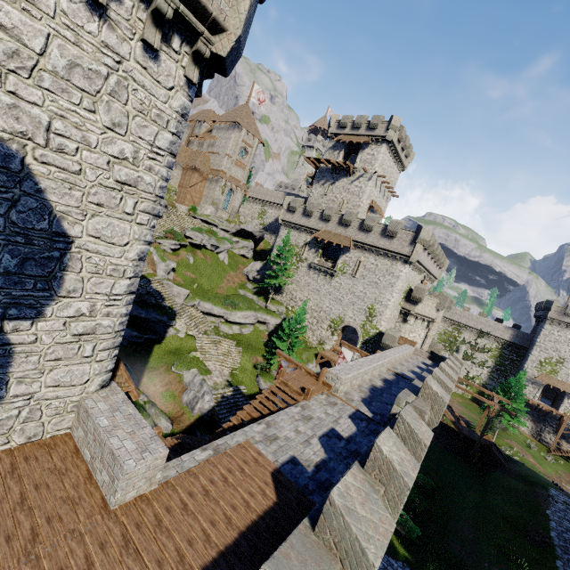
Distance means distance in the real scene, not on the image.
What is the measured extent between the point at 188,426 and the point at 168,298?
13.8 metres

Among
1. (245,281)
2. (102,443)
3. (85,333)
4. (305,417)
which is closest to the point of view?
(102,443)

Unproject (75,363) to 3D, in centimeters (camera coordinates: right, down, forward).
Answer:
(-500, 188, 680)

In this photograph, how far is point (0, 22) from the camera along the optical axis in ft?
14.0

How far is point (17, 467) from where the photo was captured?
6.02m

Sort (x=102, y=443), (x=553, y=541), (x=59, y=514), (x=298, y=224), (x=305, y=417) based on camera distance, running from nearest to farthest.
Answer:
1. (x=59, y=514)
2. (x=102, y=443)
3. (x=305, y=417)
4. (x=553, y=541)
5. (x=298, y=224)

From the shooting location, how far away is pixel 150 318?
2762 centimetres

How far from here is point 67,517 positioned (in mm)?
5465

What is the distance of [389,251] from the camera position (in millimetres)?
33719

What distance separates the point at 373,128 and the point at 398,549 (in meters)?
47.0

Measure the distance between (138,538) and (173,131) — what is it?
861cm

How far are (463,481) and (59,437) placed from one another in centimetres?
3635

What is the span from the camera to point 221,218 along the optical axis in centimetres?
4891

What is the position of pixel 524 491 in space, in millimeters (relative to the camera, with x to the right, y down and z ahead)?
(23415, 20188, 27906)

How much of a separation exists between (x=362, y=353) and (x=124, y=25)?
23.7 metres

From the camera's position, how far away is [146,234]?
23.3ft

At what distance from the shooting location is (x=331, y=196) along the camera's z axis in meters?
45.4

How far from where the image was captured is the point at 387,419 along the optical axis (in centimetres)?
1333

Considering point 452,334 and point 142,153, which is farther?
point 452,334

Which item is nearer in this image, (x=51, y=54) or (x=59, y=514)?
(x=51, y=54)

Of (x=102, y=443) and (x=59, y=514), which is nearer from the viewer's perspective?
(x=59, y=514)

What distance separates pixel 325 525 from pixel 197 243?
36.6m

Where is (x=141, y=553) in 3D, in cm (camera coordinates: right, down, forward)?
(-269, 501, 532)
